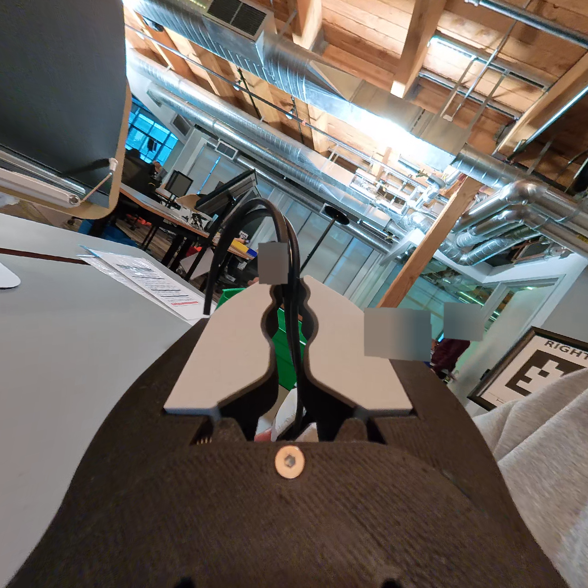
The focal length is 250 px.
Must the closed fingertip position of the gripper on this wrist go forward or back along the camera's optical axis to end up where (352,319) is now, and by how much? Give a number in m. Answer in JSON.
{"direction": "back", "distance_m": 0.051}

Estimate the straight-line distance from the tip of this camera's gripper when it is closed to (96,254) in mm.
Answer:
603

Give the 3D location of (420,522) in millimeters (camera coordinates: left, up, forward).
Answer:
(-22, -39, 42)

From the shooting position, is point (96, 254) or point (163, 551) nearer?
point (163, 551)

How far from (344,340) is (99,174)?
1.369ft

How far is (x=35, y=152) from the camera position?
0.265m

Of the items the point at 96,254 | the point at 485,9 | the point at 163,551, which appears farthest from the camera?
the point at 485,9

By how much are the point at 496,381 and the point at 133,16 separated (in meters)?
7.038

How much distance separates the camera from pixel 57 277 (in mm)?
395

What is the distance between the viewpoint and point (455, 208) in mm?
2755

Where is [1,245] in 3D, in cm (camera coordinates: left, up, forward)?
(45.5, 7.6, 38.4)

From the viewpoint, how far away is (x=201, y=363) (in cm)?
7.6

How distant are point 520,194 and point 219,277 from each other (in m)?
4.074

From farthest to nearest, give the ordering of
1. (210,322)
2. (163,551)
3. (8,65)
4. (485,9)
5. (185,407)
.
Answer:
(485,9) → (8,65) → (210,322) → (185,407) → (163,551)

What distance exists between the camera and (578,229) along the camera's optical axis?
6.542ft

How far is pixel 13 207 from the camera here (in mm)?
2301

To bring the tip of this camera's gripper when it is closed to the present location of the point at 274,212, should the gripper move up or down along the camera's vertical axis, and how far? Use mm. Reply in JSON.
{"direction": "up", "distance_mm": 33}

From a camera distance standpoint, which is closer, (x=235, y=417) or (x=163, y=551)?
(x=163, y=551)

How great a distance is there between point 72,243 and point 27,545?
572mm

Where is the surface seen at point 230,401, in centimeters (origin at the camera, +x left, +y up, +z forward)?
(1.7, -2.8, 6.5)

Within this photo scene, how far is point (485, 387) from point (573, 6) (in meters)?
2.766

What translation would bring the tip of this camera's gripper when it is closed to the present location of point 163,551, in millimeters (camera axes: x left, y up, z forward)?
(20, -51, -105)

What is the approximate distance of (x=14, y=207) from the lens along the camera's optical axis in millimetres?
2327

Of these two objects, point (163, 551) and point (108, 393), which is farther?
point (108, 393)

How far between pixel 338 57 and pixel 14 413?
4.162 metres

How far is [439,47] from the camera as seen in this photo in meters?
2.352

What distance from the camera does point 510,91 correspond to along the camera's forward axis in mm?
2338
